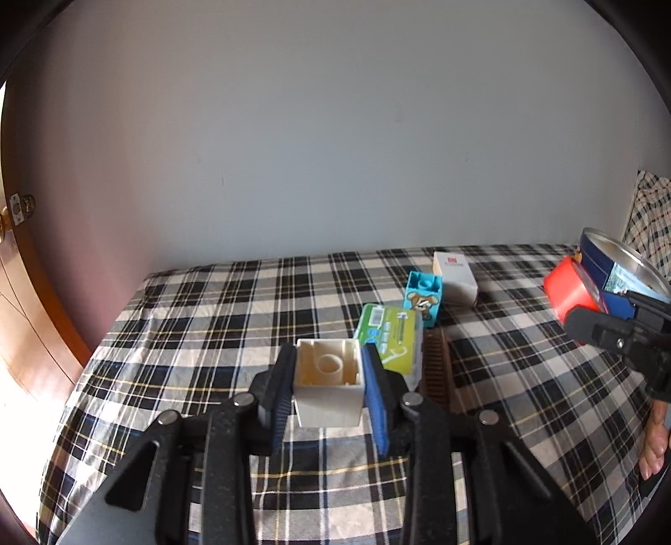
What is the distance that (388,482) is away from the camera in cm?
11.6

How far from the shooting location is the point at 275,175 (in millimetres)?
317

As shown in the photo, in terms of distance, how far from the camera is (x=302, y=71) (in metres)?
0.24

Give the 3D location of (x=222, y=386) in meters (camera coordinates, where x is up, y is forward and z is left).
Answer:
(-0.079, 0.181, 0.084)

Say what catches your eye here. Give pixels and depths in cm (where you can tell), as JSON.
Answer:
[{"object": "red logo", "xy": [452, 260], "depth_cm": 28.1}, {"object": "cream toy brick", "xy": [328, 384]}, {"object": "red case", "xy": [565, 293]}, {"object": "plaid bed", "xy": [201, 318], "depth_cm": 25.3}, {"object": "blue tin", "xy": [617, 263]}]

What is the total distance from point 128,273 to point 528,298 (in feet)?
2.06

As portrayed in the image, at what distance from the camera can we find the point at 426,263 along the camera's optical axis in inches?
12.91

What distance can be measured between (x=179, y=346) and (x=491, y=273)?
1.267 feet

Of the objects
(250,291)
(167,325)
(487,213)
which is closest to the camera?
(167,325)

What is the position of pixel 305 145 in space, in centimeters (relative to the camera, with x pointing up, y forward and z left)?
(18.7, 30.0, 2.9)

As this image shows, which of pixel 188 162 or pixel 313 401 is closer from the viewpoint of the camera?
pixel 313 401

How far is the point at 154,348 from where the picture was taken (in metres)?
0.21

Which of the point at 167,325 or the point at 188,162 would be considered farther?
the point at 188,162

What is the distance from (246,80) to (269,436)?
375 millimetres

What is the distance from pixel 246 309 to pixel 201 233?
16.7cm

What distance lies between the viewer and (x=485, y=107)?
0.875 ft

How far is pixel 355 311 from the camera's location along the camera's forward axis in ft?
0.83

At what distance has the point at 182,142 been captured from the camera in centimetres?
27.7
